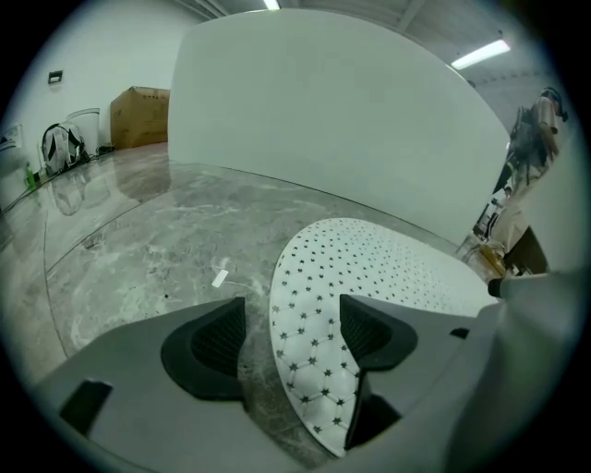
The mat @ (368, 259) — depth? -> Roughly 0.188 m
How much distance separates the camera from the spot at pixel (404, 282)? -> Roughly 0.160 m
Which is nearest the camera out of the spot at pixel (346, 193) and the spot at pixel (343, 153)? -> The spot at pixel (343, 153)
